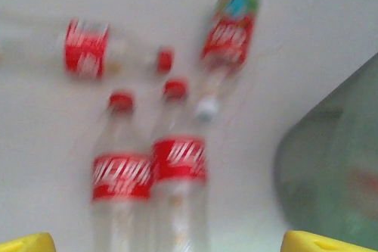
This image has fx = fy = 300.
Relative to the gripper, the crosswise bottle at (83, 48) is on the left.
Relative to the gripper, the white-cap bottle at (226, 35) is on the right.
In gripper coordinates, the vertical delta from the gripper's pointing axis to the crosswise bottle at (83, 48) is 1.6 centimeters up.
